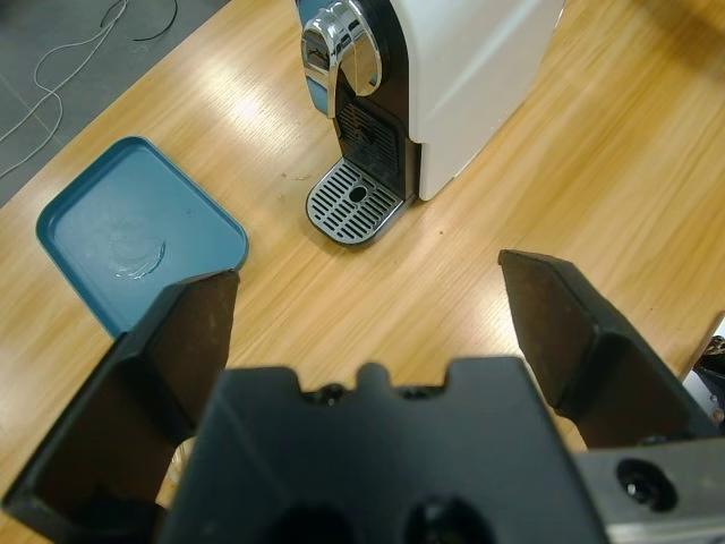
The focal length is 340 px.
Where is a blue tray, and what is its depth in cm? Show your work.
Location: (131, 229)
Opposite edges: (74, 286), (198, 188)
Apparent span = sqrt((198 - 74)^2 + (286 - 188)^2) = 158 px
Physical span ≈ 17.3 cm
Distance from the camera = focal length * physical span / apparent span = 340 * 17.3 / 158 = 37.2 cm
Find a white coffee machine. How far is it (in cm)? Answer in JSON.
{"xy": [416, 79], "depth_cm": 19.7}
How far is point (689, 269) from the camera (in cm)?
30.8
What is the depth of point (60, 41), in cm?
162.2
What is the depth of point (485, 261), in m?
0.33
